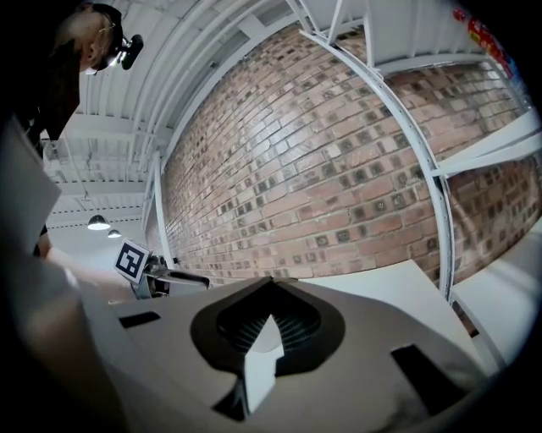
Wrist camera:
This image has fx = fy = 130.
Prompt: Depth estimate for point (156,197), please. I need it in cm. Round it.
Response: 137 centimetres

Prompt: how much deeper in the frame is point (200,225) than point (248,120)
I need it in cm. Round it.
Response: 36 centimetres

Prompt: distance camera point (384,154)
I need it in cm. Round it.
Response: 32 centimetres

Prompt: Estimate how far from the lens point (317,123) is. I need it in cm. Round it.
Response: 43 centimetres

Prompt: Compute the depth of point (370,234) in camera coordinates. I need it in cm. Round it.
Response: 37 centimetres

